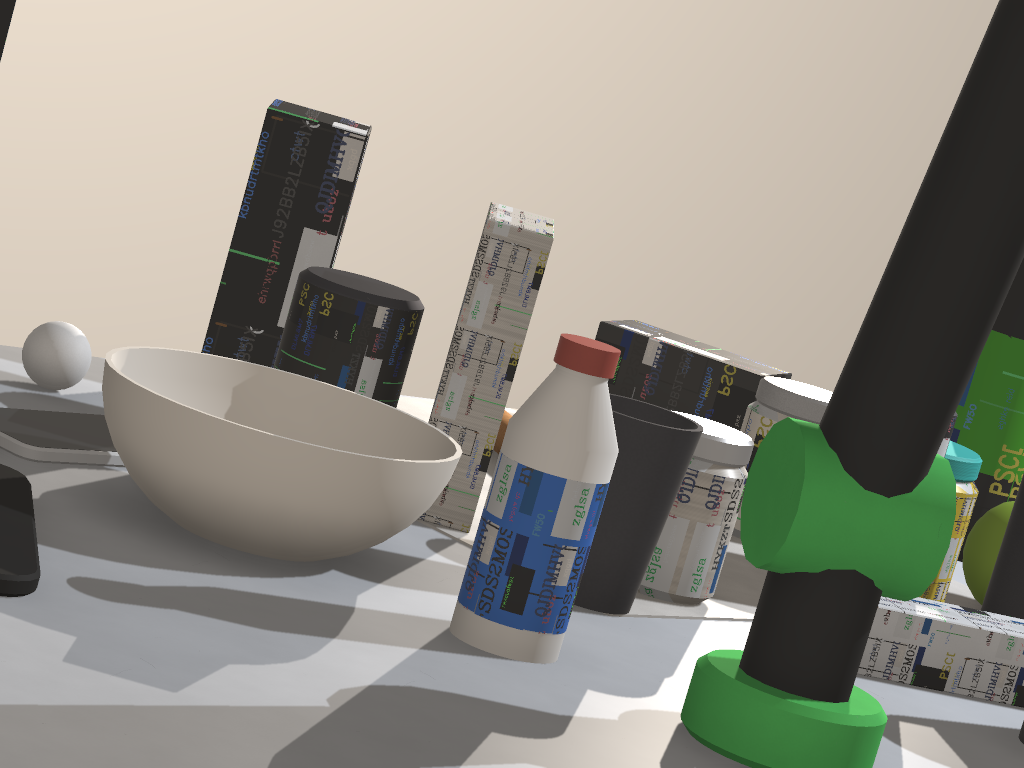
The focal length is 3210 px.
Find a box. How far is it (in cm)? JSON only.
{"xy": [487, 352], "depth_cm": 176.5}
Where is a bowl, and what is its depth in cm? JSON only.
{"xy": [264, 470], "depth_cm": 153.7}
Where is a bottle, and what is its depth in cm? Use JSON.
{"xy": [542, 510], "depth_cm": 152.0}
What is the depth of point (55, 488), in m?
1.613
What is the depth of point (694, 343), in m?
2.258
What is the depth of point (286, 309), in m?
1.929
